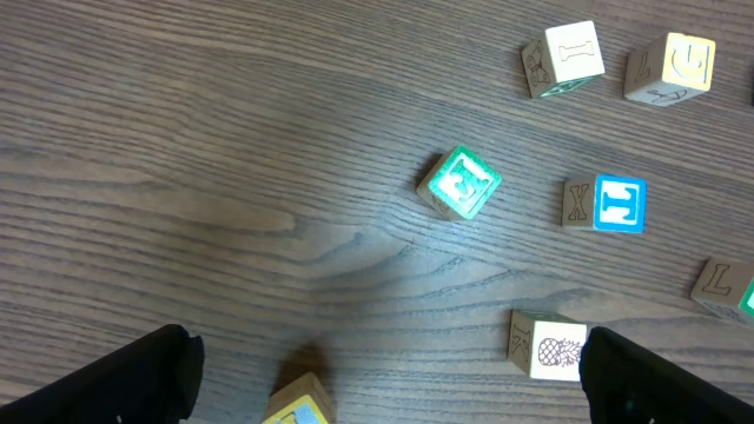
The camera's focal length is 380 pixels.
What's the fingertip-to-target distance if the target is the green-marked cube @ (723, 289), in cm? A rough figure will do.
25 cm
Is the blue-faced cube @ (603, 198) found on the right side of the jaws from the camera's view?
yep
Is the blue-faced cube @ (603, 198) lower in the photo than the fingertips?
nope
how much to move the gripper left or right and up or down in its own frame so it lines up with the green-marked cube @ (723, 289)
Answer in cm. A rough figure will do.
right: 21 cm / down: 7 cm
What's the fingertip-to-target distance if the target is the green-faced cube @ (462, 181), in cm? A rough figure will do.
13 cm
